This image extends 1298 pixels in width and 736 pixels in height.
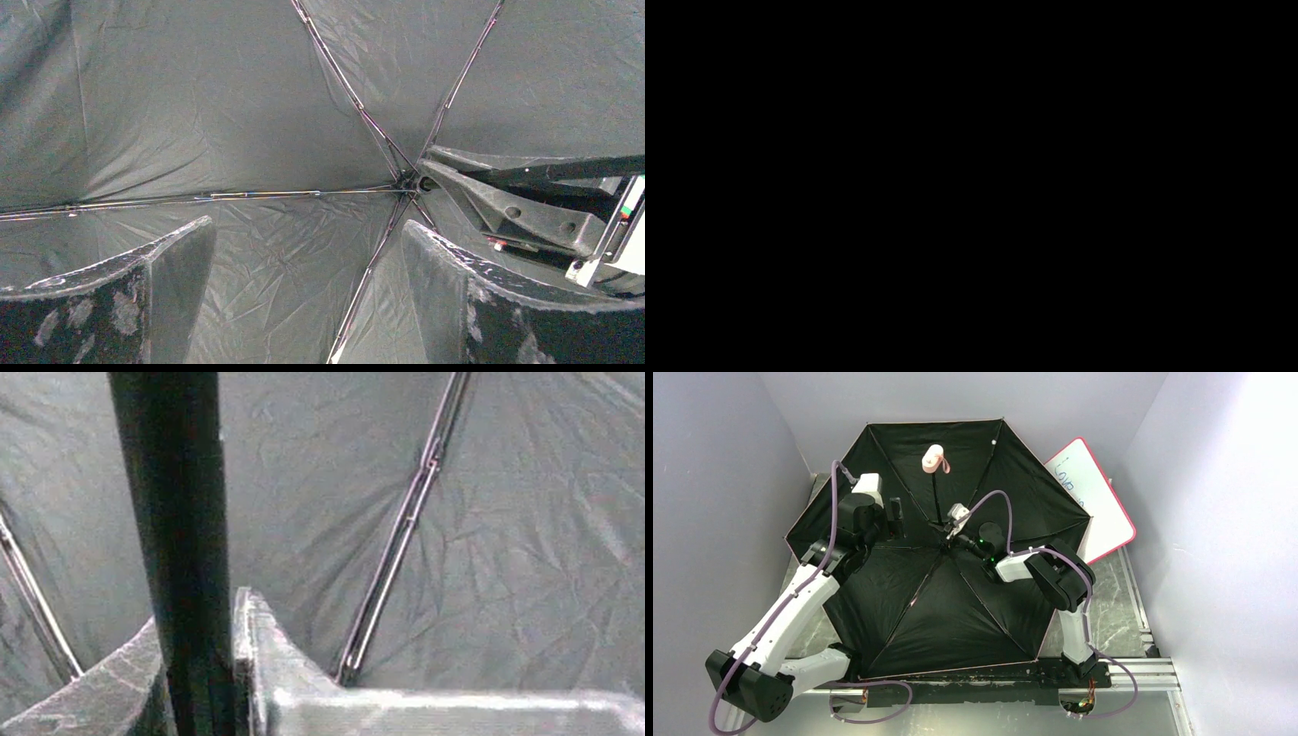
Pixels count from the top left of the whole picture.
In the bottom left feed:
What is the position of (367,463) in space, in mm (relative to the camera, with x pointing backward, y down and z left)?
(-347, -47, -22)

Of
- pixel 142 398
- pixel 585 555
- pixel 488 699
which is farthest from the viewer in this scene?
pixel 585 555

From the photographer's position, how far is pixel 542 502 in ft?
1.084

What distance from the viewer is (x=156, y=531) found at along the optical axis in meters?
0.070

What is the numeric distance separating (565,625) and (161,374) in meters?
0.277

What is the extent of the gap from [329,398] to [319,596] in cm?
11.6

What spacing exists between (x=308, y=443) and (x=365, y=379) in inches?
2.06

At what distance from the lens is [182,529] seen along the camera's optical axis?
0.069 meters

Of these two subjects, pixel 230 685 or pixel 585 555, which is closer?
pixel 230 685

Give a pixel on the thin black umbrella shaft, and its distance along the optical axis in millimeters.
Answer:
(158, 386), 56 millimeters

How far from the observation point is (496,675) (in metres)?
0.292

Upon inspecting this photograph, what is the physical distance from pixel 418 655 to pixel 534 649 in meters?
0.049

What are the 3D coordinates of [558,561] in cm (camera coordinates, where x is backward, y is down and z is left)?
(-31.8, 0.3, -10.6)

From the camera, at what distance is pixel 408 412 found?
36.0 cm

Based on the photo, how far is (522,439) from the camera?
0.347m

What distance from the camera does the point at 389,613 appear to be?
307 millimetres

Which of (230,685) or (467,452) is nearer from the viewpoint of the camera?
(230,685)

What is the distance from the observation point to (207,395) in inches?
2.35
